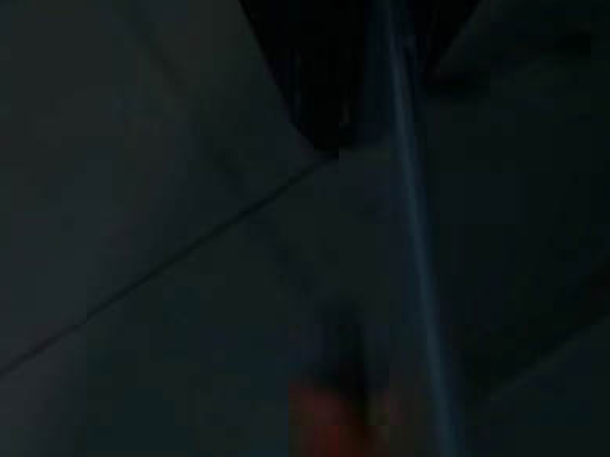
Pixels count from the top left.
Depth reading at the spot at (415, 81) (meters)? approximately 0.068 m
How far does the camera sit from the spot at (24, 355) (meters)? approximately 0.724 m
From the camera, how far is the spot at (533, 216) (meters)? approximately 0.830 m
What's the straight distance from the spot at (415, 81) over to the spot at (24, 355) (meters)? approximately 0.757 m
how far away is the spot at (232, 183) from the spot at (297, 111)
Report lengths in meters. approximately 0.599 m
How much distance lies between the spot at (383, 63) and the spot at (533, 216), point to point (meters)? approximately 0.812 m
Estimate depth: the spot at (297, 111). Report lengths in meters. approximately 0.086 m
